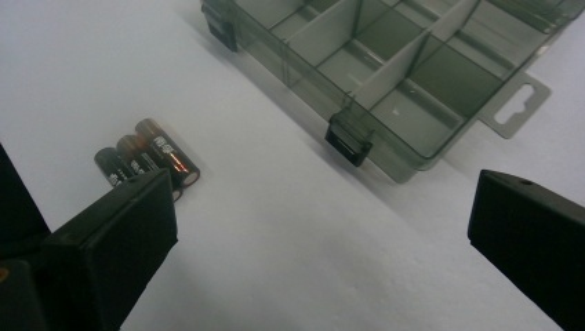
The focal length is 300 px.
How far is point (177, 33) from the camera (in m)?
0.23
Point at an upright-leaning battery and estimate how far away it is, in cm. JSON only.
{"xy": [175, 162], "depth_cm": 17.2}
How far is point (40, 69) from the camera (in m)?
0.22
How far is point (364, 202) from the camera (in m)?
0.17
